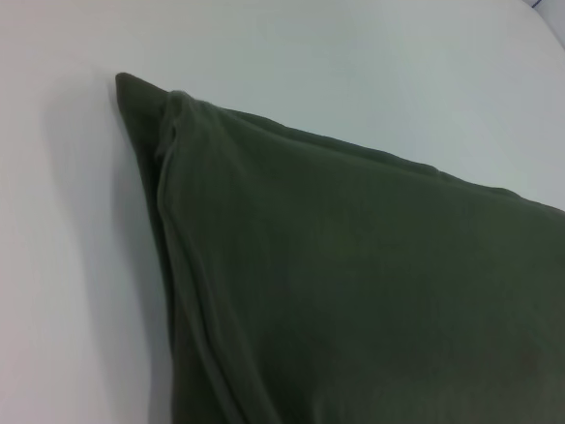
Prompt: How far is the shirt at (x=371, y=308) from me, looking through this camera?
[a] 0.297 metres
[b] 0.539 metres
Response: [a]

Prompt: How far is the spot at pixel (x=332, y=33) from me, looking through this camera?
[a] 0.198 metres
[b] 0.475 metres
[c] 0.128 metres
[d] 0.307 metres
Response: [b]

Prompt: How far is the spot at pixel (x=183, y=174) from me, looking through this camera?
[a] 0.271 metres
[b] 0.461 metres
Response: [a]

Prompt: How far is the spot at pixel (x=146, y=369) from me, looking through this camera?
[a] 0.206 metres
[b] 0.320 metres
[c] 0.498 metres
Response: [a]

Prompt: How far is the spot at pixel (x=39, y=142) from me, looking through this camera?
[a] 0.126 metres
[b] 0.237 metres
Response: [b]

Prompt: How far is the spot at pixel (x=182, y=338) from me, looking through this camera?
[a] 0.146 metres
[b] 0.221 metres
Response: [b]

